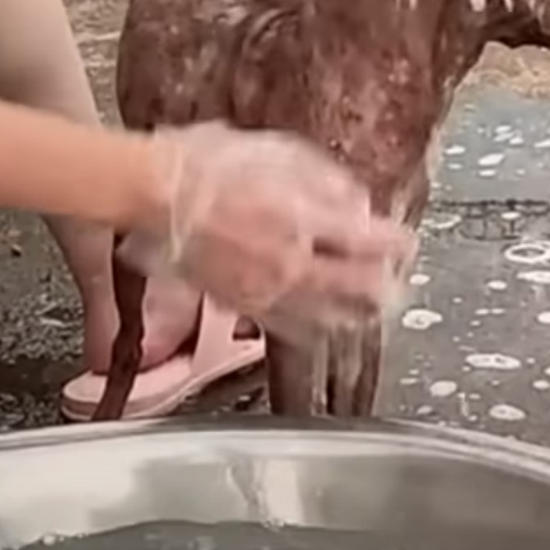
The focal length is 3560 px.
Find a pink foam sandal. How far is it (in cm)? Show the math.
Pixel: (175, 370)
Endpoints: (64, 414), (262, 333)
Span in the image = sqrt((262 - 64)^2 + (414 - 333)^2) = 214 px
Physical span ≈ 15.8 cm
Depth = focal length * physical span / span in the image = 3560 * 15.8 / 214 = 262.8 cm
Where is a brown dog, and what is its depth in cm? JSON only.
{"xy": [353, 59], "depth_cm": 225.4}
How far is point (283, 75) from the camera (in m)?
2.278
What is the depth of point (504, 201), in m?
3.113
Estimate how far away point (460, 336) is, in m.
2.824
